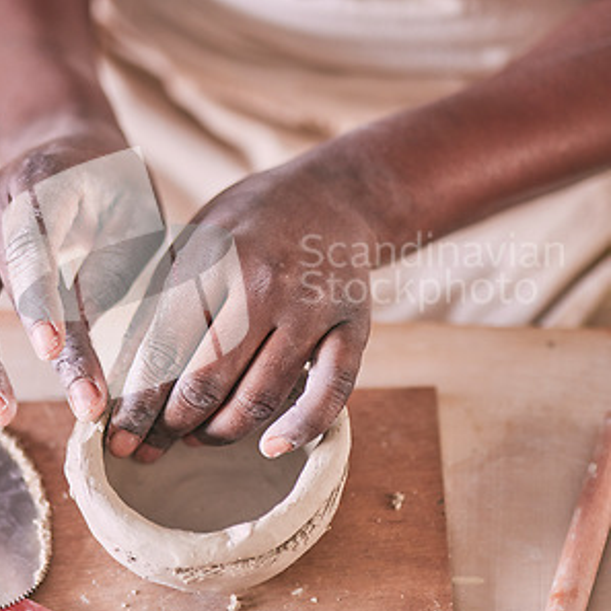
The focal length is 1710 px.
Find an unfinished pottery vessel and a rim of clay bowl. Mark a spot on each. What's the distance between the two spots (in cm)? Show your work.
Unfinished pottery vessel: pixel (208, 507), depth ≈ 81.2 cm
Rim of clay bowl: pixel (210, 546), depth ≈ 75.1 cm
Gap across the image ≈ 0.8 cm
Depth gap = 81.2 − 75.1 = 6.1 cm
Straight-line distance = √(gap across the image² + depth gap²) = √(0.8² + 6.1²) = 6.2 cm
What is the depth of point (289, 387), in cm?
77.2
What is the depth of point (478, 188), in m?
0.862
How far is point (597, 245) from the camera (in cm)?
95.3
